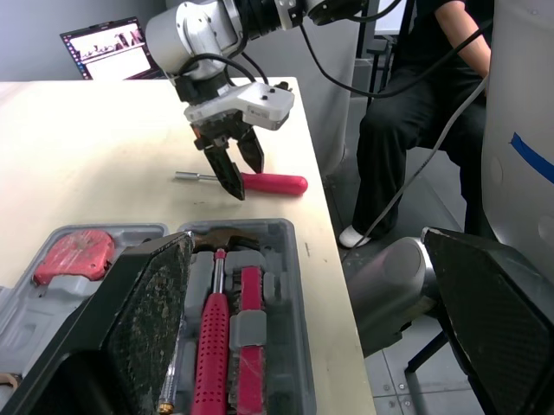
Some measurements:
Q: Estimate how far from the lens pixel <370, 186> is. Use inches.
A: 43.8
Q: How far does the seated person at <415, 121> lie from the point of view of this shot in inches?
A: 39.0
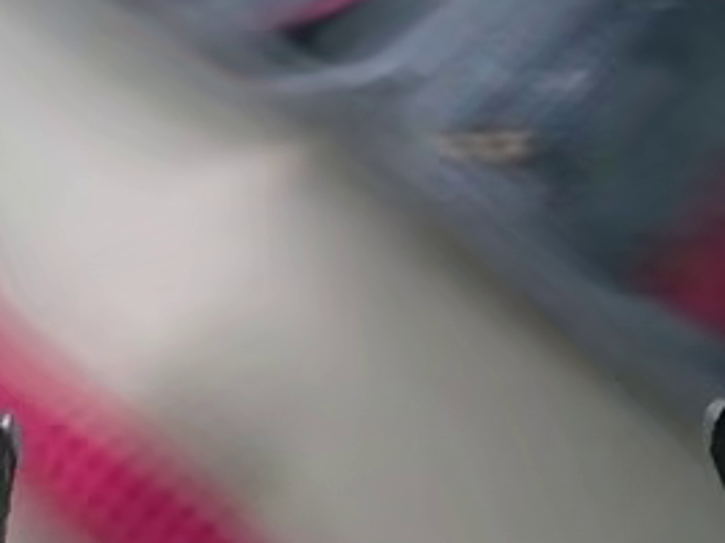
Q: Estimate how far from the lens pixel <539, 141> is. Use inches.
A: 8.9
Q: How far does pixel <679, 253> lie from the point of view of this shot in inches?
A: 8.4
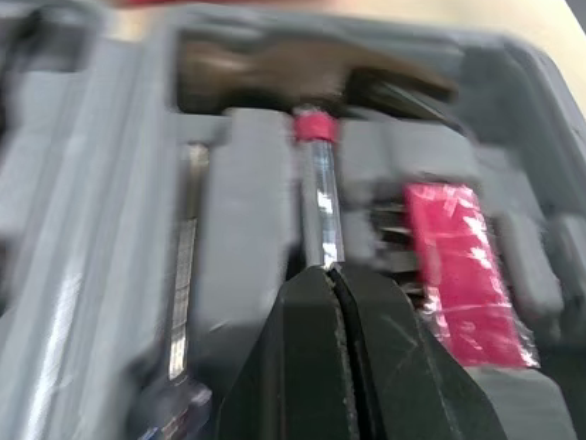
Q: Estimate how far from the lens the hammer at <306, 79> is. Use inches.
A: 6.1
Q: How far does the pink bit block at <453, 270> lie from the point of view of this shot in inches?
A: 4.6
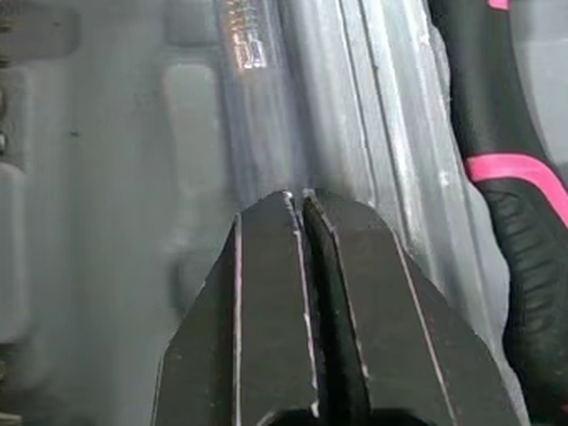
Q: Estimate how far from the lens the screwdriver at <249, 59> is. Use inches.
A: 4.5
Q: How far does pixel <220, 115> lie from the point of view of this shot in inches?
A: 4.5
